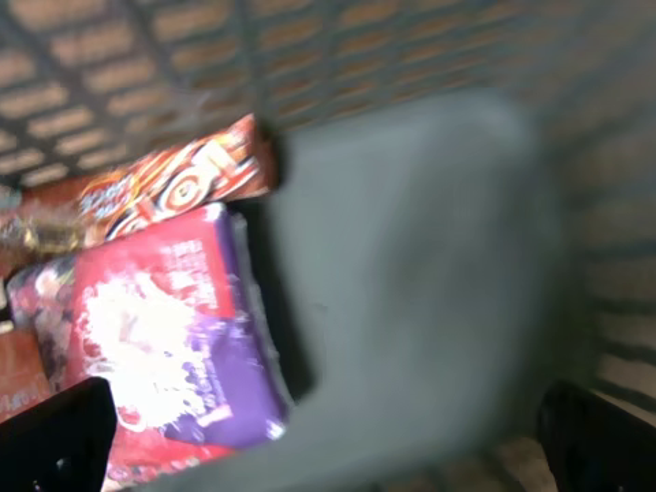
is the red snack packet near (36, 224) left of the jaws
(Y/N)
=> Y.
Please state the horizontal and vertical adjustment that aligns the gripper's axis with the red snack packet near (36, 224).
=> Go 16.0 cm to the left and 2.4 cm down.
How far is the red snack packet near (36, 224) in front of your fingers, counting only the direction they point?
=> Estimated 15.3 cm.
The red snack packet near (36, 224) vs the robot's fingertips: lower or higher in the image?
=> The red snack packet near (36, 224) is higher in the image.
